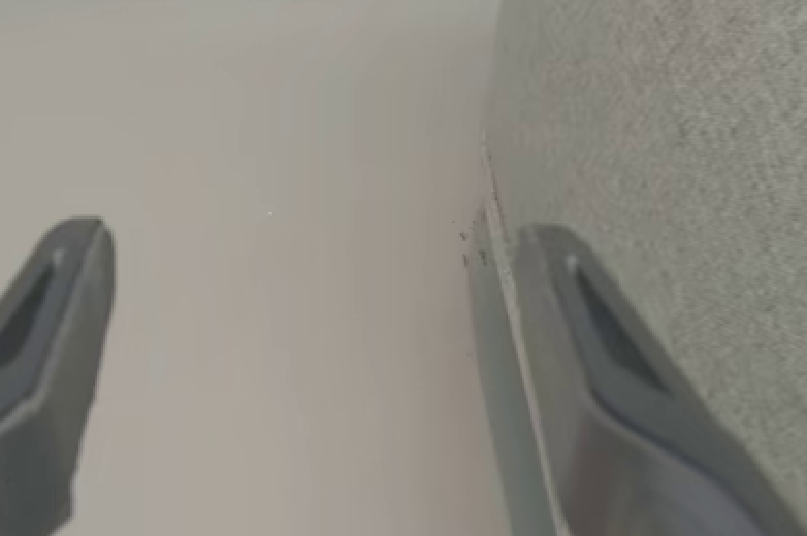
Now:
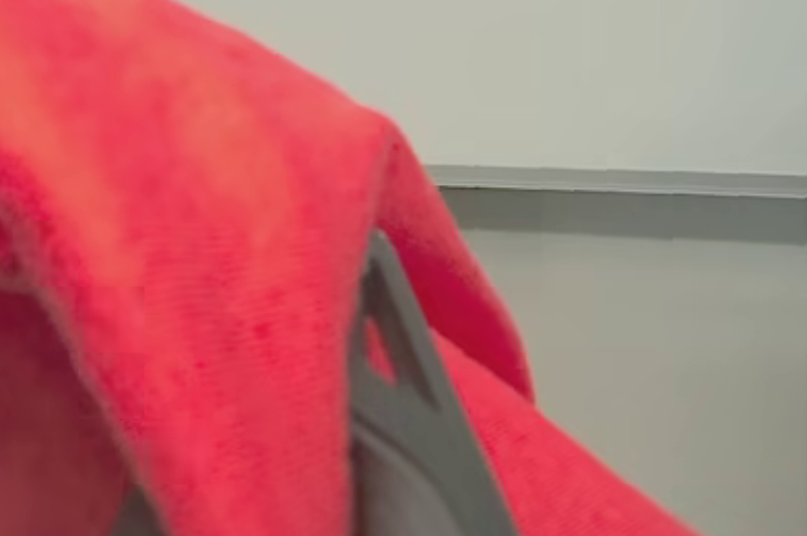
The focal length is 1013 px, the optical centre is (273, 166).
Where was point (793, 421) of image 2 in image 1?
[407, 107]
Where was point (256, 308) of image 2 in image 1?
moved
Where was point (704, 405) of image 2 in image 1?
[307, 100]
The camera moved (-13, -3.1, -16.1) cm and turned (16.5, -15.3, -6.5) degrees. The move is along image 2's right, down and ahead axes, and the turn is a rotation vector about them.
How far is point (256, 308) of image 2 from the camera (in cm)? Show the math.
Match in image 1: it moved, so can't triangulate
Estimated depth ≈ 7.5 cm
